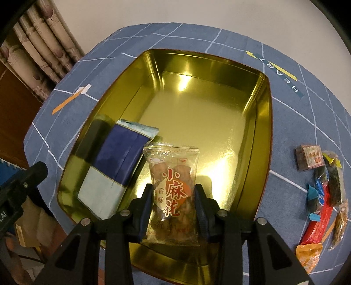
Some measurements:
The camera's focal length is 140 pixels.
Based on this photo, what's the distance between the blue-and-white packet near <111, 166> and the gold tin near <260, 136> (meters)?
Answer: Roughly 0.163 meters.
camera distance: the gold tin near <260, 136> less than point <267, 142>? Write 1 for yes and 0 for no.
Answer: 0
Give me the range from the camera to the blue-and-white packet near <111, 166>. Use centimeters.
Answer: Roughly 13.6 centimeters.
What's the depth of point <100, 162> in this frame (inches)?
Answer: Roughly 5.4 inches.
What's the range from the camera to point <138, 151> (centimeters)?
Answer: Roughly 14.1 centimeters.
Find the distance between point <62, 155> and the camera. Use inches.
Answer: Roughly 6.4 inches.
